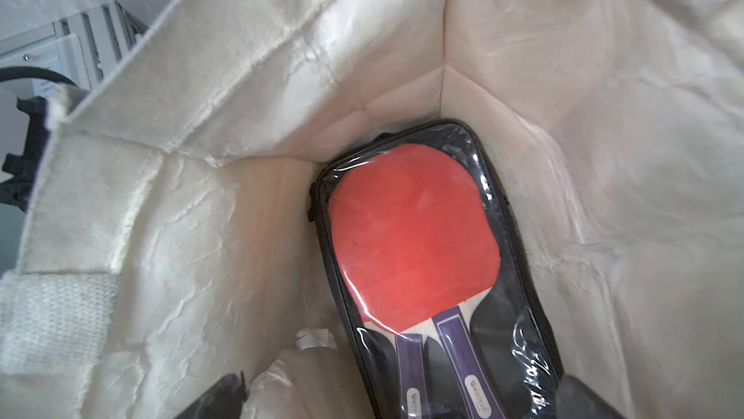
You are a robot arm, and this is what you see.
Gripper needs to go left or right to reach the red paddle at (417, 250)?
right
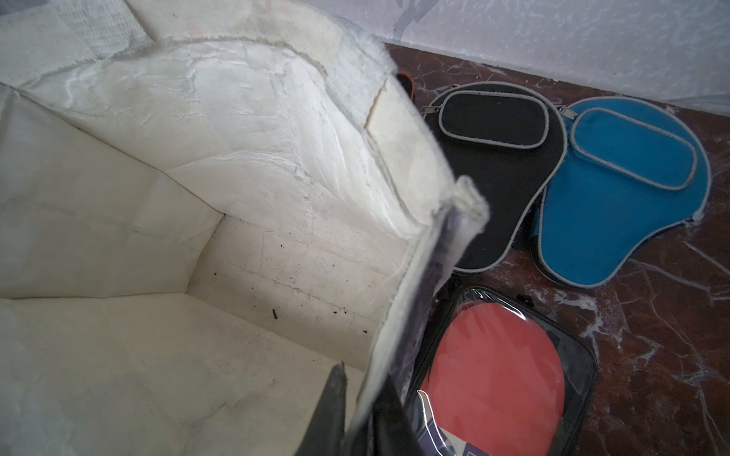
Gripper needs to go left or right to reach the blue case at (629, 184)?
right
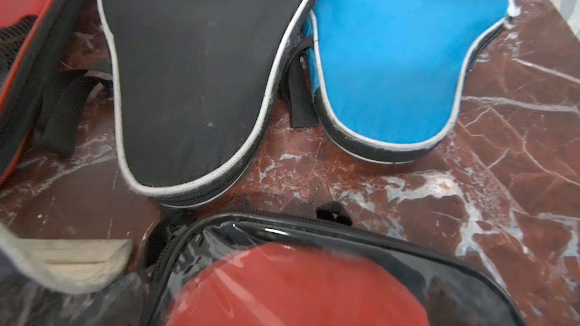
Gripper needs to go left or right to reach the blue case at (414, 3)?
right
